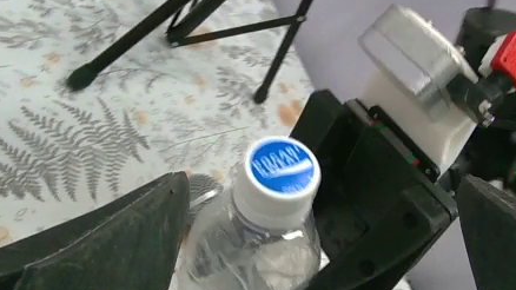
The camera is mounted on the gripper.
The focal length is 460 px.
Question: Sweeping a ruler's edge bottom-to-top across the picture, which object does it meet first, the white cap at pixel (x=278, y=179) or the blue-labelled bottle at pixel (x=251, y=252)?
Answer: the blue-labelled bottle

Question: If you swept your eyes down from the top edge of the picture, which of the white cap at pixel (x=278, y=179) or the blue-labelled bottle at pixel (x=251, y=252) would you come to first?
Answer: the white cap

